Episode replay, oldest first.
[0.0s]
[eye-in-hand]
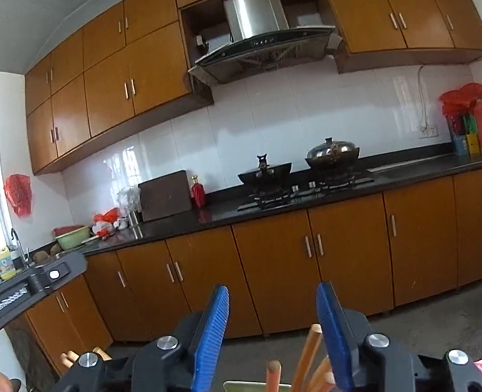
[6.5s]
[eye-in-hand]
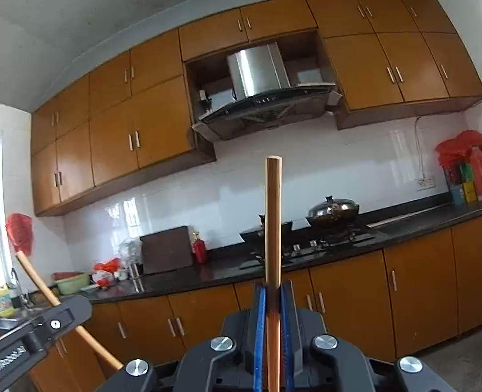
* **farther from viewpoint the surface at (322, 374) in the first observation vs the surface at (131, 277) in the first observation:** the surface at (131, 277) in the first observation
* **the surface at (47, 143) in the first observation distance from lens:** 1.82m
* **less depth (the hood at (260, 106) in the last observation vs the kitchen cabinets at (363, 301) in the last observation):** the kitchen cabinets
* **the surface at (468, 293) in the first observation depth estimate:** 1.13m
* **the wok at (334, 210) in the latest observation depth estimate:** 1.43m
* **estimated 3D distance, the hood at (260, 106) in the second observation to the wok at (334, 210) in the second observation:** 0.71m
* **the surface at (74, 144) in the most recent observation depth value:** 1.84m
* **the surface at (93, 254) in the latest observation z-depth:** 2.20m
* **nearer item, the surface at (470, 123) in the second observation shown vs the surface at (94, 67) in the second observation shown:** the surface at (470, 123) in the second observation shown
